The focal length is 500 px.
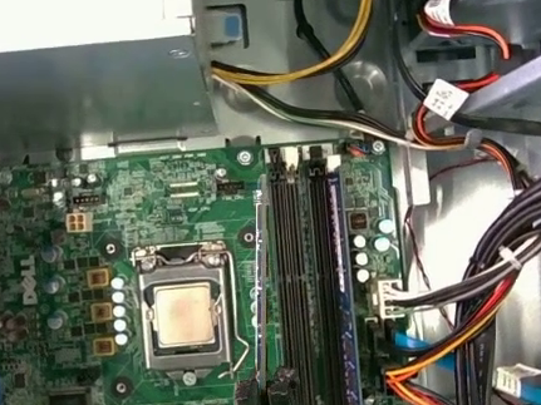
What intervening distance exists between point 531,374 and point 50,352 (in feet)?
0.782

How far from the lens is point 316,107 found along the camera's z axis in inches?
11.22

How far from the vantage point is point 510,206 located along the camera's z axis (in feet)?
0.756

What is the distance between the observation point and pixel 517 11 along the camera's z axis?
24.2cm

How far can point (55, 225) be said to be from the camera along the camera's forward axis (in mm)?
263

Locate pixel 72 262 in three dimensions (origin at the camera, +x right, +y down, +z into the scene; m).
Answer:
(-0.107, 0.033, 0.262)

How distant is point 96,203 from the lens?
0.263 m

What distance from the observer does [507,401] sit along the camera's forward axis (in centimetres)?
23.0

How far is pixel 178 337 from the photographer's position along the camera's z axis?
0.258m

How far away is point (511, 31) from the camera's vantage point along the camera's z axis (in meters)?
0.268

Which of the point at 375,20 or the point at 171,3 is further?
the point at 375,20

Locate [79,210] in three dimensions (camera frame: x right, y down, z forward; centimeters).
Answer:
(-10.3, 0.4, 26.2)

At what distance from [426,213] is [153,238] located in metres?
0.153

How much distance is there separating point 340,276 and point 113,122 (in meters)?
0.133

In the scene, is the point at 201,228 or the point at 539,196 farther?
the point at 201,228

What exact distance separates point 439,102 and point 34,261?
0.712ft

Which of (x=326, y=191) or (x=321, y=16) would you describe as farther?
(x=321, y=16)

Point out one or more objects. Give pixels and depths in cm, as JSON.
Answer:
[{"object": "green motherboard", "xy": [59, 273], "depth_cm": 26.2}, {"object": "silver processor socket", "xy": [182, 317], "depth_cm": 25.9}]
